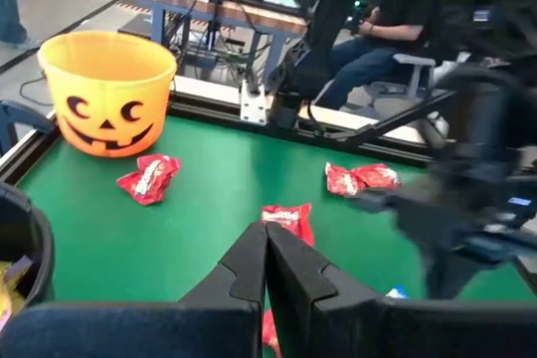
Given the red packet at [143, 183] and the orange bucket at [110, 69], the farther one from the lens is the orange bucket.
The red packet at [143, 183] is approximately 7.4 centimetres in width.
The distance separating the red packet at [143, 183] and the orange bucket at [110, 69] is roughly 22.3 centimetres.
